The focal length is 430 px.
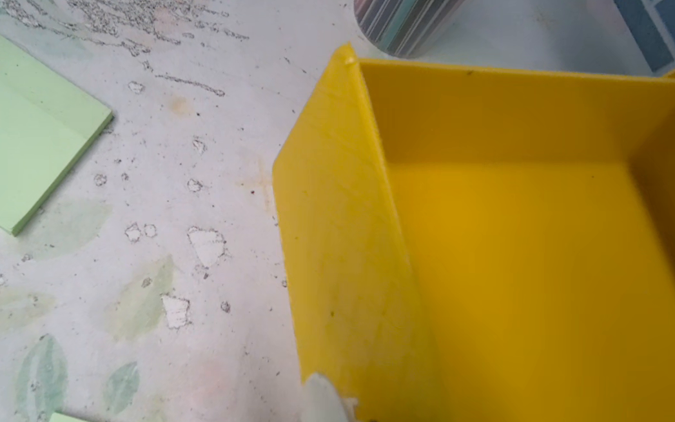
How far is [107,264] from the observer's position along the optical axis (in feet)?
0.63

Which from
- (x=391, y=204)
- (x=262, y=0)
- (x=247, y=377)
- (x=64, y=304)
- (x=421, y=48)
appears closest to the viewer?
(x=391, y=204)

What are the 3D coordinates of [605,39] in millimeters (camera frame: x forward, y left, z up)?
(479, -246, 154)

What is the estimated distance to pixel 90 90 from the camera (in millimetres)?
215

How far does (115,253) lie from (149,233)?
19 mm

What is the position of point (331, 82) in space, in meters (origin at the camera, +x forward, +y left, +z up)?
(0.139, 0.003, 0.038)

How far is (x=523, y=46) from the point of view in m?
0.41

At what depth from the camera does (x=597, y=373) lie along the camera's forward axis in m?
0.20

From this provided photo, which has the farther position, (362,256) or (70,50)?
(70,50)

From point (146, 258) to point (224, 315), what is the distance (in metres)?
0.05

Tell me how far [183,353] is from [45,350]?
0.201 feet

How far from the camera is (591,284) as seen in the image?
0.716 feet

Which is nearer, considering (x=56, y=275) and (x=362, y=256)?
(x=362, y=256)

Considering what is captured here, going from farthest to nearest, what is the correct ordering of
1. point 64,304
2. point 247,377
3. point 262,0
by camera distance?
point 262,0, point 247,377, point 64,304

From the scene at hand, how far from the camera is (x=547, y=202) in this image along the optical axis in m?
0.23

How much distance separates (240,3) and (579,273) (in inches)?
9.37

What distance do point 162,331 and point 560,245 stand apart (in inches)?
7.23

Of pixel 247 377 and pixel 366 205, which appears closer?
pixel 366 205

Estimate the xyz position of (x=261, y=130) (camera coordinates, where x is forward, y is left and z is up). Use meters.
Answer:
(0.260, 0.047, 0.046)

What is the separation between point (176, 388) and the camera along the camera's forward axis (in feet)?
0.63

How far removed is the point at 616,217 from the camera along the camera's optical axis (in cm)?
23.6

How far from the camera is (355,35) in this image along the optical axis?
326 millimetres

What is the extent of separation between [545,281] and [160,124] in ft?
0.65
